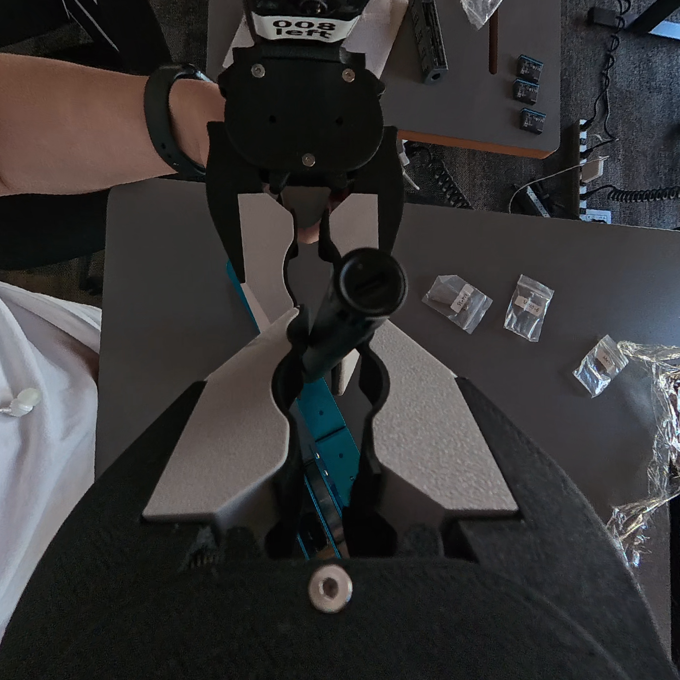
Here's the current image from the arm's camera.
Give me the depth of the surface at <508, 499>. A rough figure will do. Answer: ~0.07 m
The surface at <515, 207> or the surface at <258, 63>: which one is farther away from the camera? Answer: the surface at <515, 207>
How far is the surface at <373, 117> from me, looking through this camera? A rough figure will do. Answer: ~0.17 m
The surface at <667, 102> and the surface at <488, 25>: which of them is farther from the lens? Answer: the surface at <667, 102>
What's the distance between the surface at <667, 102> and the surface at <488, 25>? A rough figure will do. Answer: ~1.62 m
